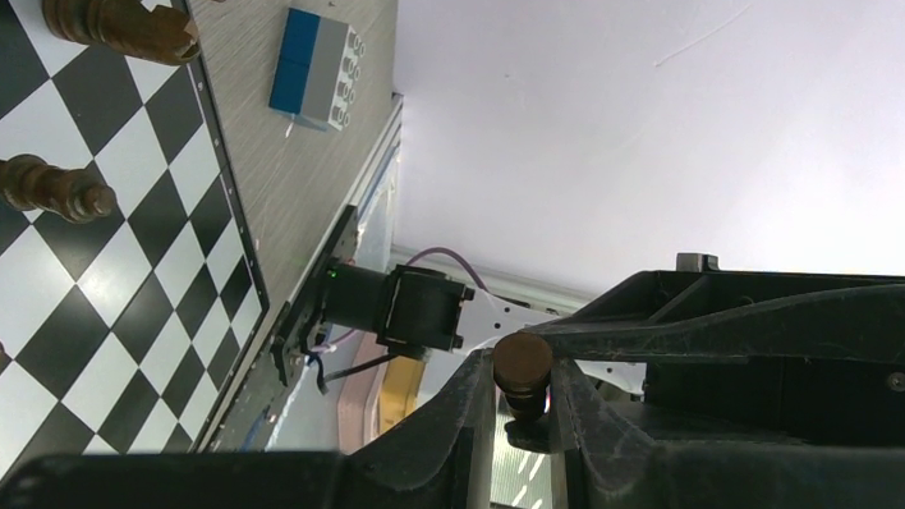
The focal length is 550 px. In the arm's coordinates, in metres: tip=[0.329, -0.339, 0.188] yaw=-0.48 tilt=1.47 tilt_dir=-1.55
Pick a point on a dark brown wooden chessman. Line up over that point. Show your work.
Dark brown wooden chessman: pixel (92, 18)
Spot straight below the gripper: (515, 357)
Error right in the picture: about 0.060 m, ignoring height (the point only appears left of the landing spot because of the viewpoint)
Error up in the picture: about -0.044 m, ignoring height (the point only appears above the landing spot because of the viewpoint)
Picture right, in the arm's axes = (cos(yaw), sin(yaw)) = (cos(-0.48), sin(-0.48)) = (0.887, -0.462)
Picture up, in the arm's axes = (-sin(yaw), cos(yaw)) = (0.462, 0.887)
Move = error right * picture right + error up * picture up = 0.060 * (0.887, -0.462) + (-0.044) * (0.462, 0.887) = (0.033, -0.067) m
New position = tip + move = (0.329, -0.339) + (0.033, -0.067) = (0.362, -0.406) m
Length of the move = sqrt(0.033^2 + (-0.067)^2) = 0.075 m
Lined up to begin with (within 0.02 m)? 0.075 >= 0.02, so no
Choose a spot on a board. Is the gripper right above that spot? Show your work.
Board: pixel (127, 297)
Spot straight below the gripper: (515, 357)
Error right in the picture: about -0.047 m
Error up in the picture: about -0.079 m, ignoring height (the point only appears above the landing spot because of the viewpoint)
Picture right, in the arm's axes = (cos(yaw), sin(yaw)) = (cos(-0.48), sin(-0.48)) = (0.887, -0.462)
Picture up, in the arm's axes = (-sin(yaw), cos(yaw)) = (0.462, 0.887)
Move = error right * picture right + error up * picture up = -0.047 * (0.887, -0.462) + (-0.079) * (0.462, 0.887) = (-0.078, -0.048) m
New position = tip + move = (0.329, -0.339) + (-0.078, -0.048) = (0.251, -0.387) m
Length of the move = sqrt((-0.078)^2 + (-0.048)^2) = 0.092 m
Lined up (within 0.02 m)? 0.092 >= 0.02, so no
